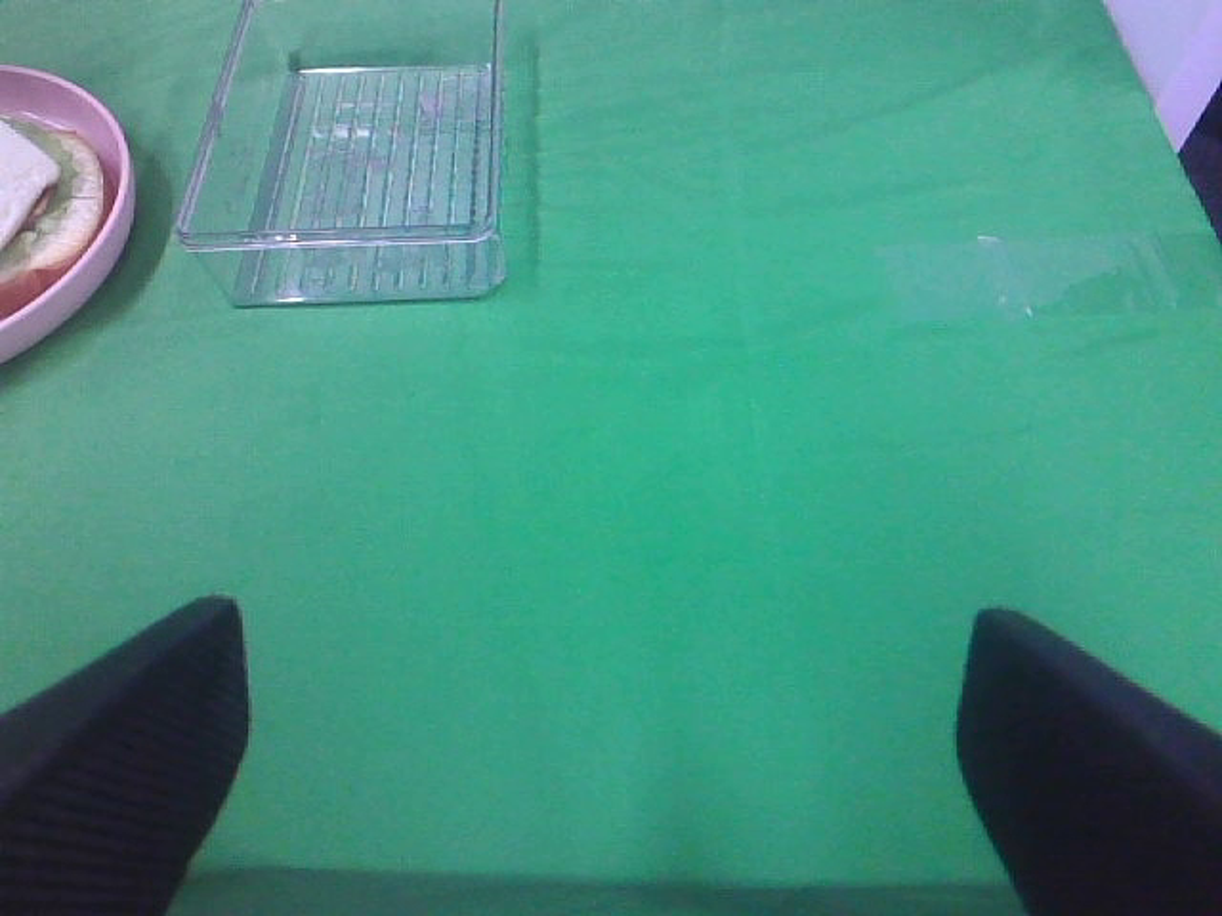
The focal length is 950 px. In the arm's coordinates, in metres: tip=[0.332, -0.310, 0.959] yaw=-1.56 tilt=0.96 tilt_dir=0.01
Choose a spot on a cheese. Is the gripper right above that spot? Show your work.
Cheese: pixel (27, 170)
Spot straight below the gripper: (591, 915)
Offset right in the picture ≈ -0.262 m
Offset up in the picture ≈ 0.306 m
Picture right, in the arm's axes = (cos(yaw), sin(yaw)) = (cos(-1.56), sin(-1.56)) = (0.011, -1.000)
Picture up, in the arm's axes = (-sin(yaw), cos(yaw)) = (1.000, 0.011)
Move = offset right × picture right + offset up × picture up = -0.262 × (0.011, -1.000) + 0.306 × (1.000, 0.011) = (0.303, 0.265) m
New position = tip + move = (0.332, -0.310) + (0.303, 0.265) = (0.635, -0.045) m
Distance to move = √(0.303² + 0.265²) = 0.403 m
Lined up (within 0.02 m)? 0.403 ≥ 0.02, so no
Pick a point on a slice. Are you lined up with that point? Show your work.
Slice: pixel (58, 237)
Spot straight below the gripper: (591, 915)
Offset right in the picture ≈ -0.239 m
Offset up in the picture ≈ 0.269 m
Picture right, in the arm's axes = (cos(yaw), sin(yaw)) = (cos(-1.56), sin(-1.56)) = (0.011, -1.000)
Picture up, in the arm's axes = (-sin(yaw), cos(yaw)) = (1.000, 0.011)
Move = offset right × picture right + offset up × picture up = -0.239 × (0.011, -1.000) + 0.269 × (1.000, 0.011) = (0.266, 0.242) m
New position = tip + move = (0.332, -0.310) + (0.266, 0.242) = (0.598, -0.068) m
Distance to move = √(0.266² + 0.242²) = 0.360 m
Lined up (within 0.02 m)? 0.360 ≥ 0.02, so no
